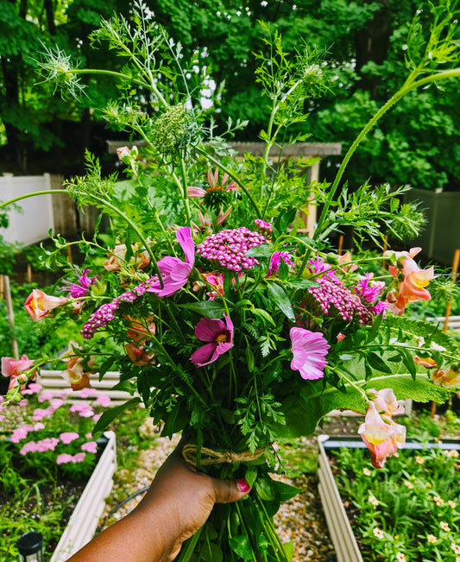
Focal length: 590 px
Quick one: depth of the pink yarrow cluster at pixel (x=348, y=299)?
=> ~574 millimetres
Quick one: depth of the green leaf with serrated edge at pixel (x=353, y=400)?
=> ~660 millimetres
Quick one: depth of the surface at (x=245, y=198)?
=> ~675 millimetres
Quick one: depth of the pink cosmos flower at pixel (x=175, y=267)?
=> ~554 millimetres
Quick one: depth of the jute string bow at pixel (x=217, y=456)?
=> ~667 millimetres
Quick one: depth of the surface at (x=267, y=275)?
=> ~585 millimetres
